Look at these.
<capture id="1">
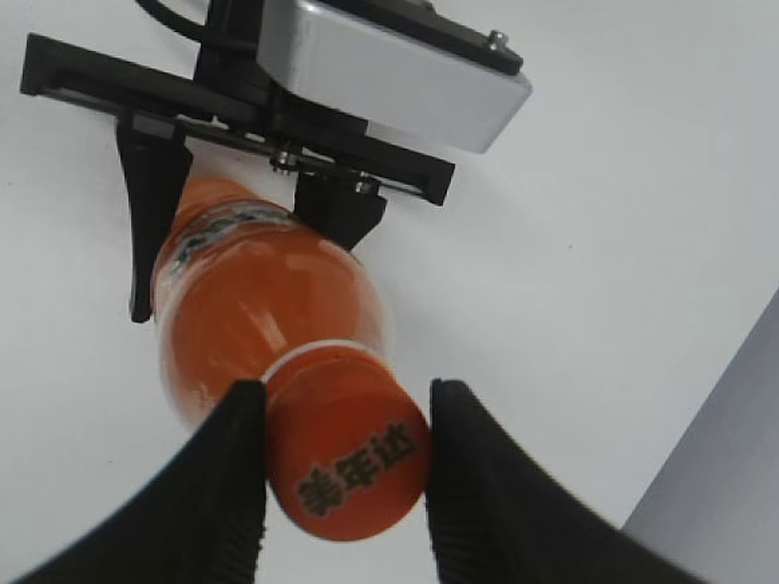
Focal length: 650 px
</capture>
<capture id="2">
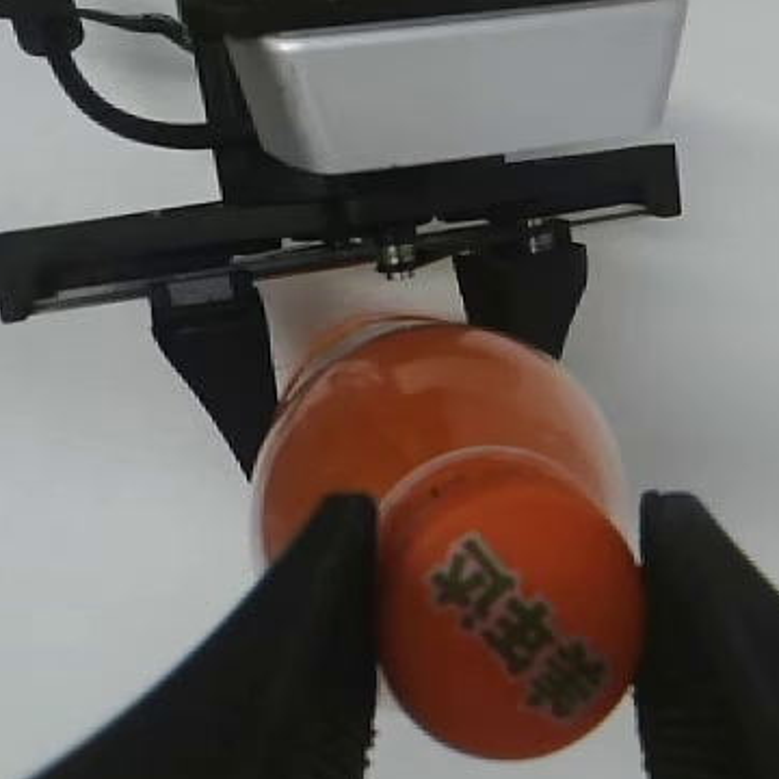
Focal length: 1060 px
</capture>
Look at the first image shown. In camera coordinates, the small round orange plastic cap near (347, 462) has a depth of 4.3 inches.
